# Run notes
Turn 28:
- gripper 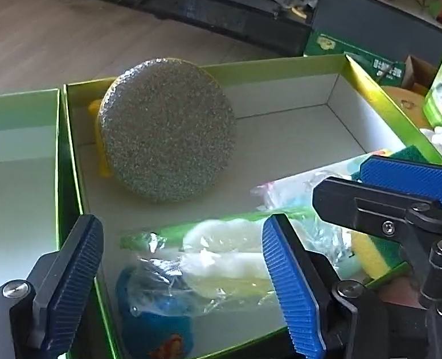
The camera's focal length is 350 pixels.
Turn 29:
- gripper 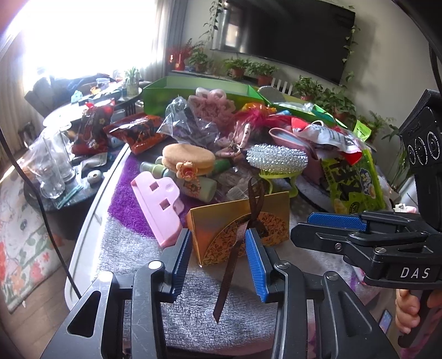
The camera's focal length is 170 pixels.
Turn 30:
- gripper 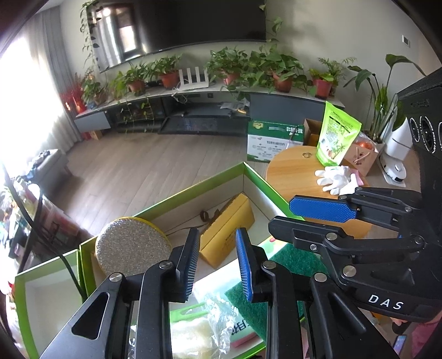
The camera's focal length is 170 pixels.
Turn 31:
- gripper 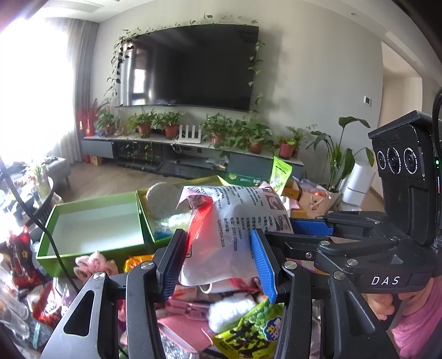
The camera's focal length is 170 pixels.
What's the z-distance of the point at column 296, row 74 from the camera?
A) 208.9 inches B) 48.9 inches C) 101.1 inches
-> B
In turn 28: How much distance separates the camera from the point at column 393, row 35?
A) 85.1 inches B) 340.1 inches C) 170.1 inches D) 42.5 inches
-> D
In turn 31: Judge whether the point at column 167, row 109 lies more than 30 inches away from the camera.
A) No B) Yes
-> B
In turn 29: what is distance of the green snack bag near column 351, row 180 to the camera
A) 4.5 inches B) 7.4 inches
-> B
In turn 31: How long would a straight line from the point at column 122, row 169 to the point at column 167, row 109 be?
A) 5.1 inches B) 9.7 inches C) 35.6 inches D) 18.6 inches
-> C
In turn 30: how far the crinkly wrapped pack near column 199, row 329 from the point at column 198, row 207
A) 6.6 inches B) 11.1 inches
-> A
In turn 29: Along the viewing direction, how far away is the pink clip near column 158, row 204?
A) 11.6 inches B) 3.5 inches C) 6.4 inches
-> C
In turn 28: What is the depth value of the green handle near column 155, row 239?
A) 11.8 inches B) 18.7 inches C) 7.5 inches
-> C
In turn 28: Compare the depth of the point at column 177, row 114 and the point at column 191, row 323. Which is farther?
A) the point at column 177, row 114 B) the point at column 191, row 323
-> A
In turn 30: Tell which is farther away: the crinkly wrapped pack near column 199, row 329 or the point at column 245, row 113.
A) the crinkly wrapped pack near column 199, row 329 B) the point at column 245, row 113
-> B
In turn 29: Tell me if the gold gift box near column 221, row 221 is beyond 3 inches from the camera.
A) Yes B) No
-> A
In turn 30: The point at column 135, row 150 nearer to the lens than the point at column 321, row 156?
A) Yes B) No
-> B
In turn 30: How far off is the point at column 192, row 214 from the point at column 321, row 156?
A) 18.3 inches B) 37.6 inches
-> A
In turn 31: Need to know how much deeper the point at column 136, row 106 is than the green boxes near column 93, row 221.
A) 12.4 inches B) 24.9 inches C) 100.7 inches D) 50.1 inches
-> D
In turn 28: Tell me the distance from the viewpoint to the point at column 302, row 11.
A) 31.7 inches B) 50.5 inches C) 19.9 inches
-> B
